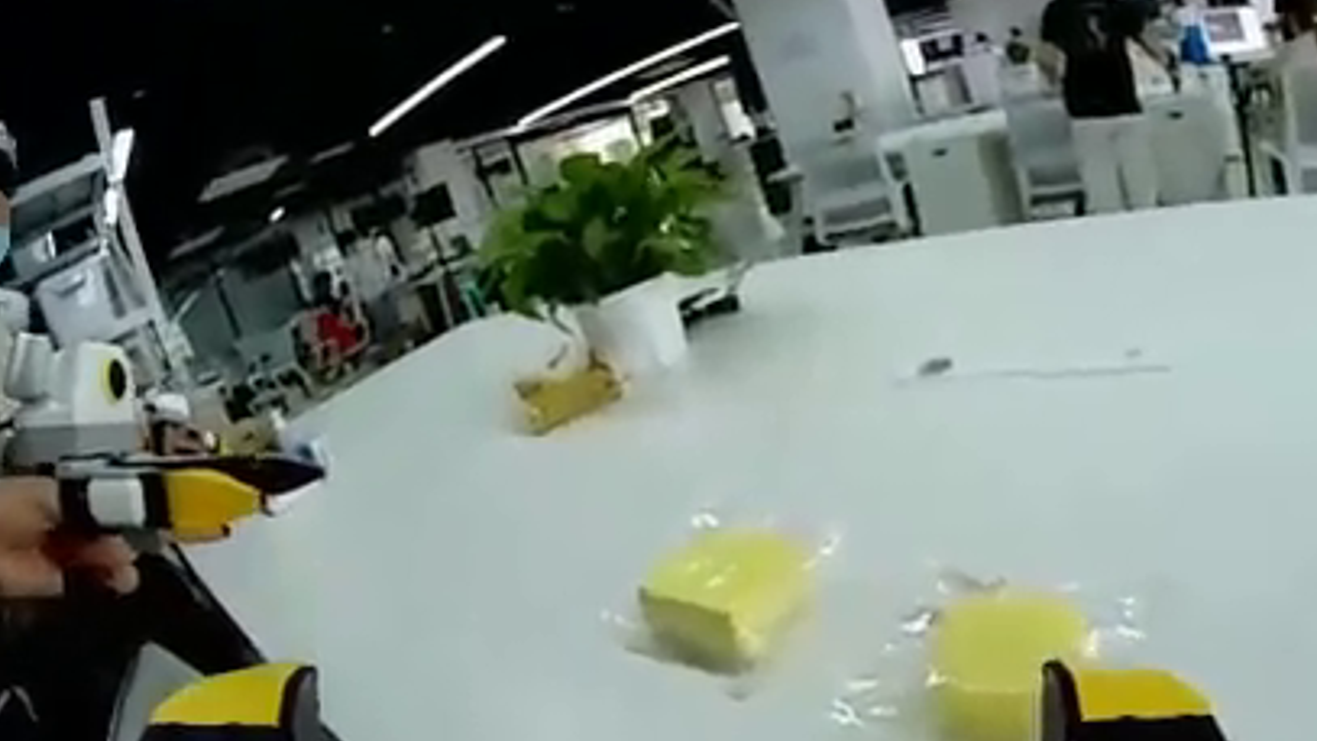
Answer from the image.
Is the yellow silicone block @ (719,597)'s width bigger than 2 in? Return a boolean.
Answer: true
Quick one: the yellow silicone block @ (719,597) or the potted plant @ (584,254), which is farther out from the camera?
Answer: The potted plant is farther.
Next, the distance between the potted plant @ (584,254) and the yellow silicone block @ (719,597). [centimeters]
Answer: roughly 62.3 cm
